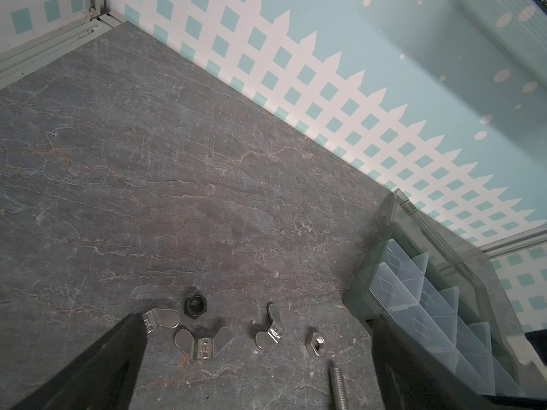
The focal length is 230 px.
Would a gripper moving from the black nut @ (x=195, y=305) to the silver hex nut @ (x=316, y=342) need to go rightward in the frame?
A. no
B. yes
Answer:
B
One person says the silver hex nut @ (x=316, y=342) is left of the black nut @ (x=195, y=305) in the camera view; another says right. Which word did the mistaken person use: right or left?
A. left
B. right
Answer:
A
